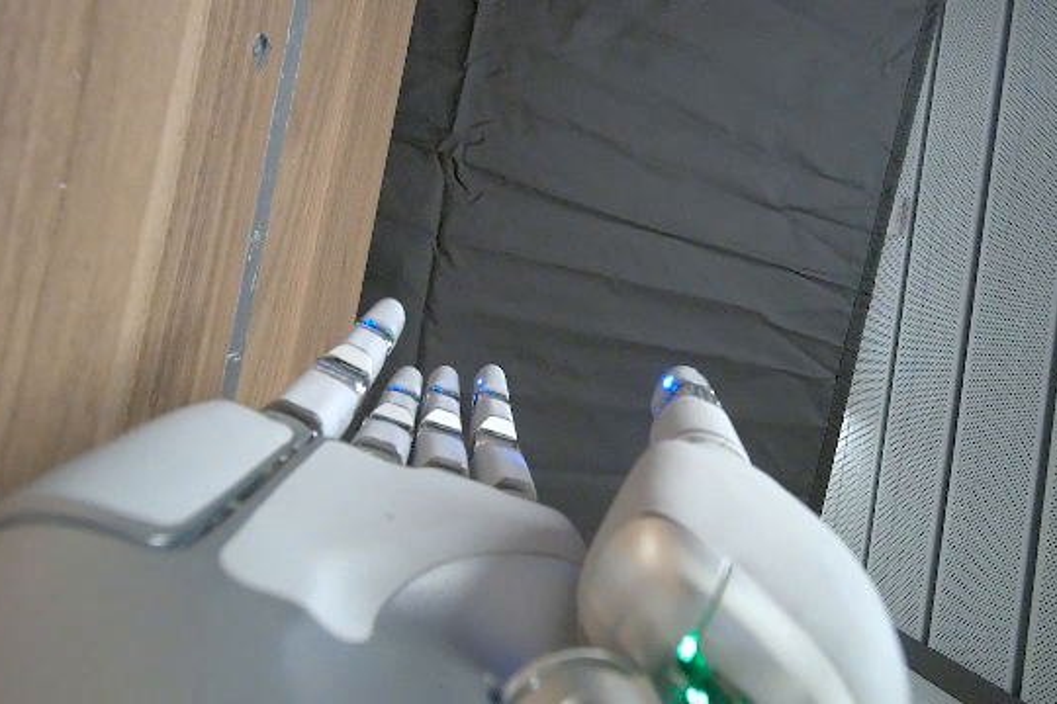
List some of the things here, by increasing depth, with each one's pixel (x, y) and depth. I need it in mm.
1. brown wooden panel: [353, 55]; 338 mm
2. black fabric sheet: [586, 200]; 669 mm
3. perforated gray metal panel: [903, 538]; 1308 mm
4. perforated gray metal panel: [850, 491]; 1492 mm

